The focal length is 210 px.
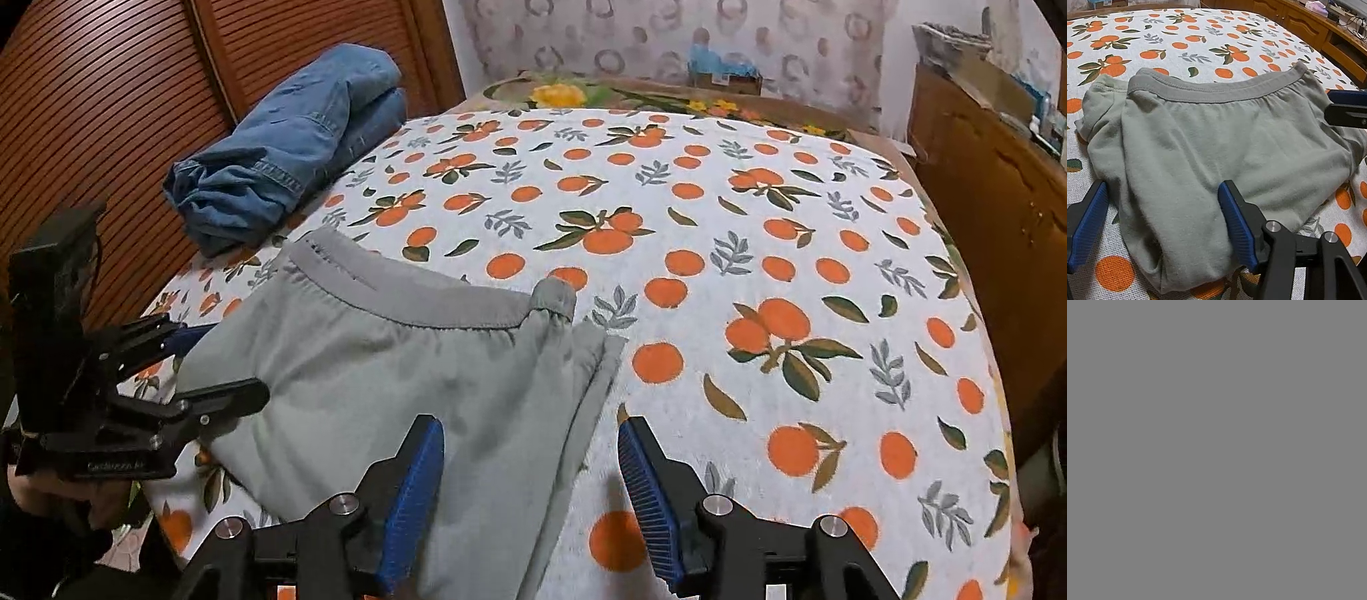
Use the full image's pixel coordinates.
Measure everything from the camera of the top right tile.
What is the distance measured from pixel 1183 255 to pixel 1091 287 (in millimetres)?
56

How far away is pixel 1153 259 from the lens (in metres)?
0.09

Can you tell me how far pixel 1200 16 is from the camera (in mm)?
351

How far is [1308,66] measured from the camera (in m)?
0.31

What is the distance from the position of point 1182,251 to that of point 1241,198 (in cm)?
3.7

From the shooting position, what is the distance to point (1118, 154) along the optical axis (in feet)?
0.37

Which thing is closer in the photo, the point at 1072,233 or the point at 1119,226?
the point at 1072,233

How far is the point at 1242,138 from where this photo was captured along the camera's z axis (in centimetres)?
14.7

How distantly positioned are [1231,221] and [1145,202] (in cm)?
4.1

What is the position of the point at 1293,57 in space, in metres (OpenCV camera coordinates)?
(0.138, -0.150, 0.321)

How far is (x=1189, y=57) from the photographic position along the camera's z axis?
0.781 feet

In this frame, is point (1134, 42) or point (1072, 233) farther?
point (1134, 42)

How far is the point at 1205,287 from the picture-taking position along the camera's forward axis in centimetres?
10.1

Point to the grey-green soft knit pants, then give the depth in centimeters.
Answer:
[1222,149], 13.4 centimeters

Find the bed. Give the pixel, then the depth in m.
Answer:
[1174,40], 0.261 m

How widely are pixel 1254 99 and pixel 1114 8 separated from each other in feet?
4.47

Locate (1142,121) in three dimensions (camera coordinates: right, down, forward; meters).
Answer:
(-0.044, -0.017, 0.122)

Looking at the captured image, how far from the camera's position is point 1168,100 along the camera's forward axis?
0.14 metres

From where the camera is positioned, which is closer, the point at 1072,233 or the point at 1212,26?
the point at 1072,233
